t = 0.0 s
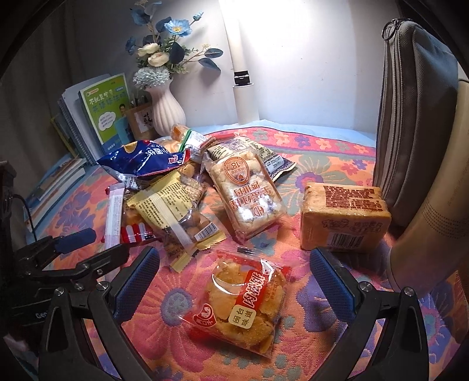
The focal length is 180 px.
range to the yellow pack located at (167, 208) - 15.8 cm.
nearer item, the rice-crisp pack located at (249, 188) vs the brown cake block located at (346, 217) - The brown cake block.
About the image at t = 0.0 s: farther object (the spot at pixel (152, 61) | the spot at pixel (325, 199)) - The spot at pixel (152, 61).
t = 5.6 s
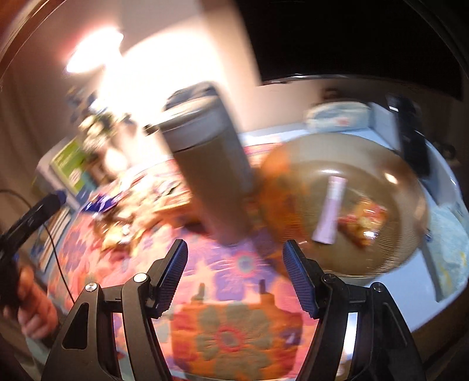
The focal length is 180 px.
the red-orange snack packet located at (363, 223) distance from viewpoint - 20.6 cm.
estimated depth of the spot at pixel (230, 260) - 24.5 cm.
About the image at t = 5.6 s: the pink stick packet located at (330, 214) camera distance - 24.5 cm.
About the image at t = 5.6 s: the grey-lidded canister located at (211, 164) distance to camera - 16.9 cm.
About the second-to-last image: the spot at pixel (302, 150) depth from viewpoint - 27.0 cm.
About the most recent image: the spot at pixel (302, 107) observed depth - 46.7 cm.
